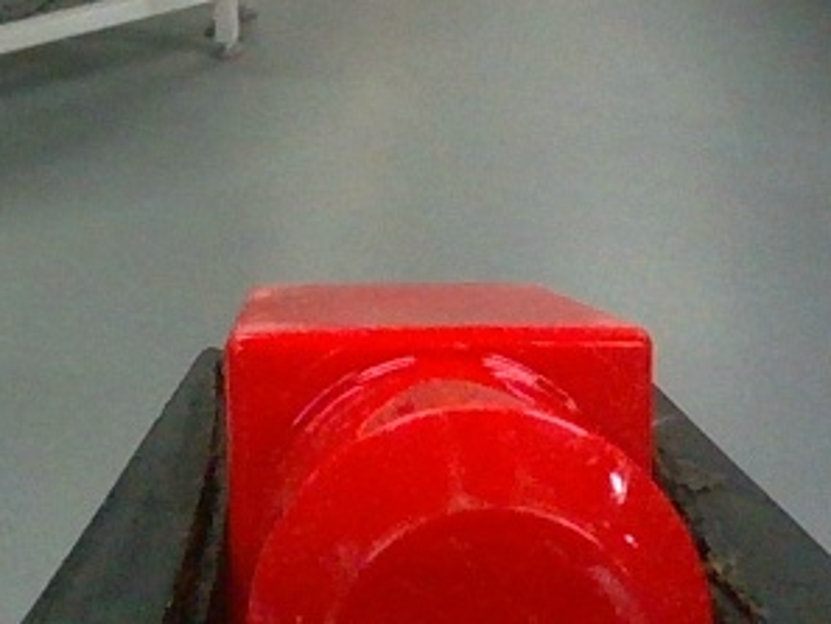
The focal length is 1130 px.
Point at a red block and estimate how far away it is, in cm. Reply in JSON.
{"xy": [468, 594], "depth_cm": 6.3}
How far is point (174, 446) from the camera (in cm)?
8.0
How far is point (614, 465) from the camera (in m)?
0.066
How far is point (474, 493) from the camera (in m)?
0.064
